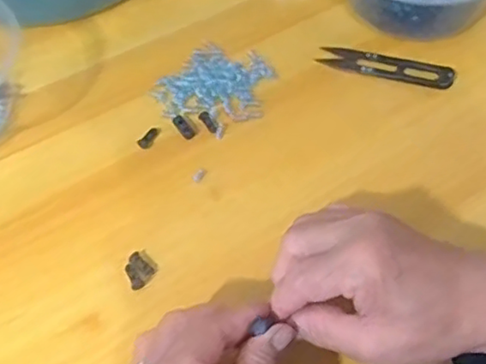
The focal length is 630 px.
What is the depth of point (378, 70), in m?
0.459
